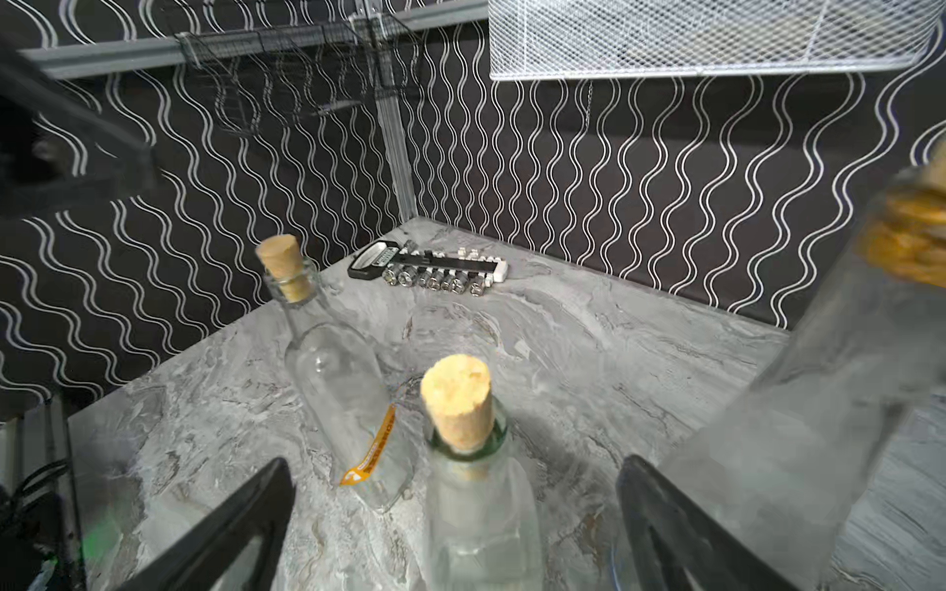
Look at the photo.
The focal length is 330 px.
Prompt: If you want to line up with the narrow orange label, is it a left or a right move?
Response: left

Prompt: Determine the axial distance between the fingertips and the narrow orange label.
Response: approximately 13.7 centimetres

